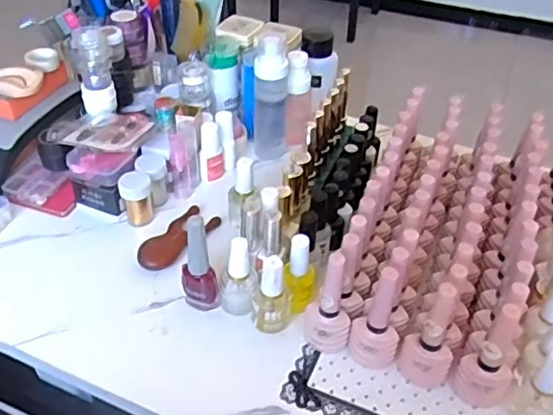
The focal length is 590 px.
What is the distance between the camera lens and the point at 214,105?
26.32 inches

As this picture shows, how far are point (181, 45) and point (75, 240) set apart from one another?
0.26m

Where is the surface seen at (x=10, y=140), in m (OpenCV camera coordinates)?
(-0.270, -0.068, 0.595)

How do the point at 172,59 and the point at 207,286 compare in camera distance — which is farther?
the point at 172,59

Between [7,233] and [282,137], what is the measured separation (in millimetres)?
299

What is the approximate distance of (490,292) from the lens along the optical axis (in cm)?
48.2

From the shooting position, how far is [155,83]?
0.69 meters

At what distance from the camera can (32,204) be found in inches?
23.04

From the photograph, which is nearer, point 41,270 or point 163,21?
point 41,270

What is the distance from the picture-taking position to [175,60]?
69.4 centimetres

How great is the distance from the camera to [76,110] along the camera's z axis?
2.055 ft

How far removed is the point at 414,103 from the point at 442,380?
262mm

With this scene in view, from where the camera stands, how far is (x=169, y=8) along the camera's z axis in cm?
67.3

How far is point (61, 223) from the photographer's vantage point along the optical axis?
22.94 inches

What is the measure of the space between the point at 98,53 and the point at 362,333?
0.37 meters

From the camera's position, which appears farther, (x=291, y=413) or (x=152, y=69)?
(x=152, y=69)

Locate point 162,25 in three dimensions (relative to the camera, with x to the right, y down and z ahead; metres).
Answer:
(-0.132, -0.212, 0.687)

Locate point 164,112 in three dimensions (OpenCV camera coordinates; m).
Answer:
(-0.114, -0.097, 0.603)

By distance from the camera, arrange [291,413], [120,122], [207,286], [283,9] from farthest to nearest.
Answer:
[283,9], [120,122], [207,286], [291,413]

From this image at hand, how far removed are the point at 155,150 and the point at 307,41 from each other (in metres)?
0.21

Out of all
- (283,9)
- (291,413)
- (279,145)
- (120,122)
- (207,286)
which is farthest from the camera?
(283,9)

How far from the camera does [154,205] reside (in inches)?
23.68

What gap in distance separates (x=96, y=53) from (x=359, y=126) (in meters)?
0.27
